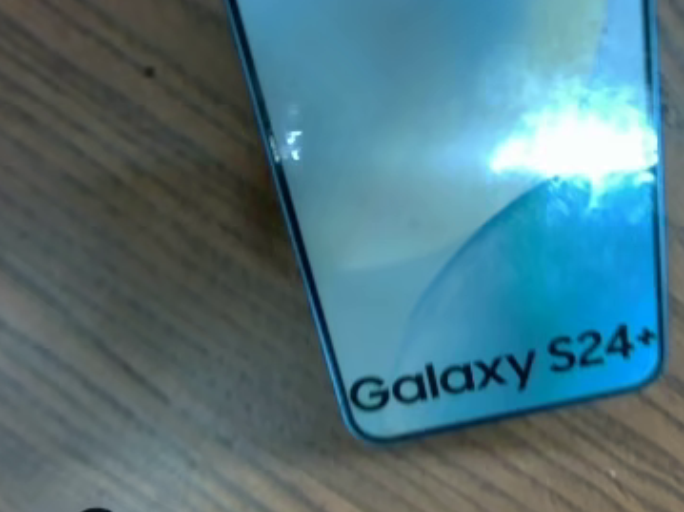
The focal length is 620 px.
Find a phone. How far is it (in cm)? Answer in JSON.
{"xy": [456, 98], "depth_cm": 11.6}
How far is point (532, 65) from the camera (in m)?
0.114
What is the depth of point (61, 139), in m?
0.121
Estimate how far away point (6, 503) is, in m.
0.152
